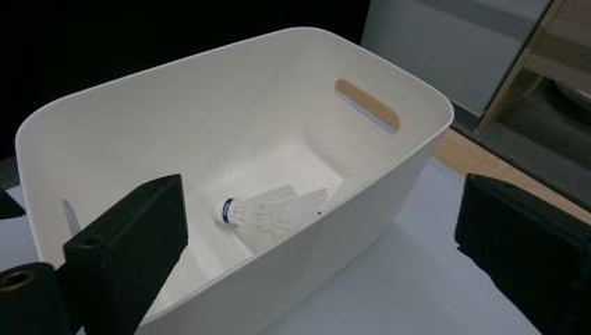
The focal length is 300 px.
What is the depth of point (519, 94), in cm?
143.4
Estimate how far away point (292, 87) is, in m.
0.332
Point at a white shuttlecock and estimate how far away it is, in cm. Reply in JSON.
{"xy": [268, 215], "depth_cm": 28.5}
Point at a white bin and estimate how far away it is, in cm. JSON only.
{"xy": [237, 117], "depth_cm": 31.7}
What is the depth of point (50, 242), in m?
0.148
